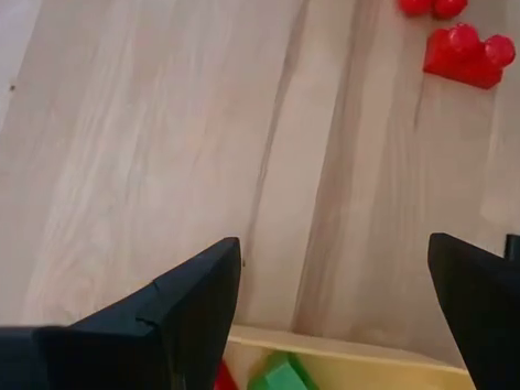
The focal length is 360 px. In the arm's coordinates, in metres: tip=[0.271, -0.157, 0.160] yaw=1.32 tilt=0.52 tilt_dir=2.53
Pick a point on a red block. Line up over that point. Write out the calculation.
Red block: pixel (466, 60)
Spot straight below the gripper: (268, 249)
Error right in the image ≈ 0.155 m
Error up in the image ≈ 0.150 m
Image right, in the arm's axes = (cos(yaw), sin(yaw)) = (cos(1.32), sin(1.32)) = (0.248, 0.969)
Image up, in the arm's axes = (-sin(yaw), cos(yaw)) = (-0.969, 0.248)
Move = error right × image right + error up × image up = 0.155 × (0.248, 0.969) + 0.150 × (-0.969, 0.248) = (-0.107, 0.187) m
Target = tip + move = (0.271, -0.157) + (-0.107, 0.187) = (0.164, 0.030) m
Length of the move = √((-0.107)² + 0.187²) = 0.215 m
Already lined up (within 0.02 m)? 0.215 ≥ 0.02, so no
